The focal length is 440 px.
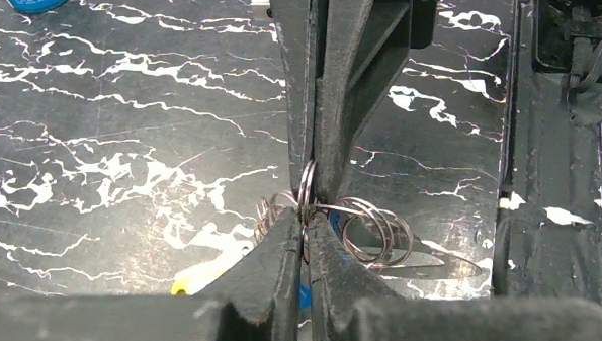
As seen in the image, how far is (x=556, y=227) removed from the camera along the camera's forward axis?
0.952 ft

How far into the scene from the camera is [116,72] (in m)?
0.376

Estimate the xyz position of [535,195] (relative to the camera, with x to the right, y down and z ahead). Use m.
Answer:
(0.166, 0.018, 0.303)

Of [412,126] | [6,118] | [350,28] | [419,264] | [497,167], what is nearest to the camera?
[350,28]

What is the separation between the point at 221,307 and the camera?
36 millimetres

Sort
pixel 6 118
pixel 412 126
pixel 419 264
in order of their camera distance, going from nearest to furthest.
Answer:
pixel 419 264 < pixel 412 126 < pixel 6 118

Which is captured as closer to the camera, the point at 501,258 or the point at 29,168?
the point at 501,258

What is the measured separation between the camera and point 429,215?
0.297 meters

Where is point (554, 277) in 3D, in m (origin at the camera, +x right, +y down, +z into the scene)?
(0.162, 0.068, 0.274)

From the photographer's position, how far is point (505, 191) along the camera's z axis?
0.306 meters

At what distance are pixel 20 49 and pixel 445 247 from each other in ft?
1.308

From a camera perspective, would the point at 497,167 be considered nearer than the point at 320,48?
No

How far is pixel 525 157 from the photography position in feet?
1.042

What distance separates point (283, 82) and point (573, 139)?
0.229m

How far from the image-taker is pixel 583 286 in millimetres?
270

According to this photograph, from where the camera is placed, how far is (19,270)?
29.2cm

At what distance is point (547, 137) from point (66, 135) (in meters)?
0.372

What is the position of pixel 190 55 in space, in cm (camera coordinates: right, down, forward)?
(-9.6, -10.1, 38.2)

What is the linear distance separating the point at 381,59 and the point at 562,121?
0.237 meters

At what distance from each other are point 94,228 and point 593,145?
0.366 metres

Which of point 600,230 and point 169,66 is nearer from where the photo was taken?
point 600,230

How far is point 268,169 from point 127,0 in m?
0.240

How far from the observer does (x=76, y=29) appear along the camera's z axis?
40.6 centimetres
